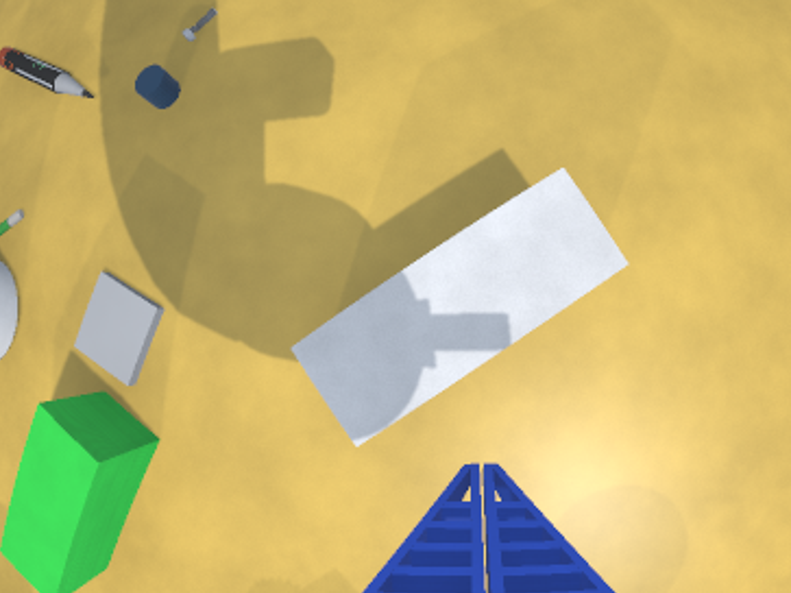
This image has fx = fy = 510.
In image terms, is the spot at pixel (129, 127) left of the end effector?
yes
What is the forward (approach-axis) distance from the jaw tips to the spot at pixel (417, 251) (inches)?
about 5.7in
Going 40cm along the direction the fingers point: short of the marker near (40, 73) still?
no
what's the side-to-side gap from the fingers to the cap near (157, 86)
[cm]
left: 18.1cm
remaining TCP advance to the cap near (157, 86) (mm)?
about 152mm
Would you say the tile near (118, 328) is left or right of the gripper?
left
